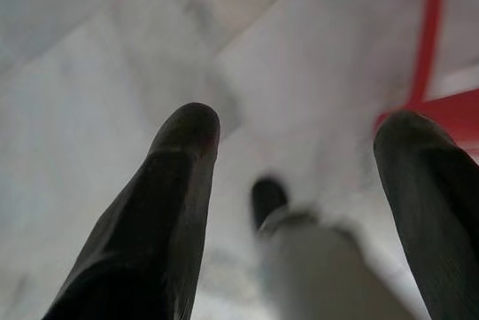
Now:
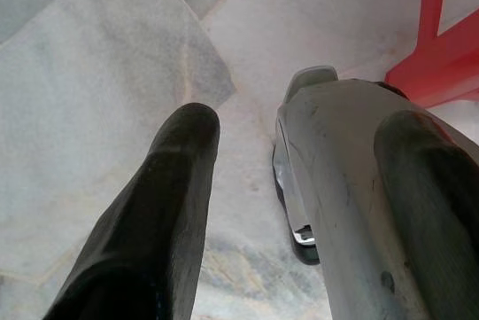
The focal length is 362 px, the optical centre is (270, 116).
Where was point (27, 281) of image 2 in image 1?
[46, 281]
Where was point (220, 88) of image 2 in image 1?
[228, 119]
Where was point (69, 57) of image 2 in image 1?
[92, 80]
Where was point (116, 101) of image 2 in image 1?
[134, 124]
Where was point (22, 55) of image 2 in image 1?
[47, 75]
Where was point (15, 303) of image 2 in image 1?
[34, 300]
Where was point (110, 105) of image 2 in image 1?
[128, 128]
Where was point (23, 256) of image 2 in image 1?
[42, 259]
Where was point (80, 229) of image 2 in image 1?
hidden
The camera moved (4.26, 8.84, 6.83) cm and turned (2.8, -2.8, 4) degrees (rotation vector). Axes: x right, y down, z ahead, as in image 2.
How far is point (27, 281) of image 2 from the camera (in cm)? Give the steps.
In image 1: (46, 281)
Lens distortion: small
Corrected for the turn = (46, 281) rotated by (-2.8, 2.8, -4) degrees = (77, 313)
Shift in x = 77 − 27 = 50 px
Pixels from centre = 77 − 270 = -193 px
Depth = (focal length × move right − pixels from centre × move ahead) ÷ shift = (362 × 4.26 − (-193) × 6.83) ÷ 50 = (1542.12 − (-1318.19)) ÷ 50 = 2860.31 ÷ 50 = 57.2 cm
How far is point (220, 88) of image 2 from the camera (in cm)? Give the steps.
In image 1: (228, 119)
Lens distortion: small
Corrected for the turn = (228, 119) rotated by (-2.8, 2.8, -4) degrees = (247, 139)
Shift in y = 139 − 88 = 51 px
Pixels from centre = 139 − 116 = 23 px
Depth = (focal length × move down − pixels from centre × move ahead) ÷ shift = (362 × 8.84 − 23 × 6.83) ÷ 51 = (3200.08 − 157.09) ÷ 51 = 3042.99 ÷ 51 = 59.7 cm
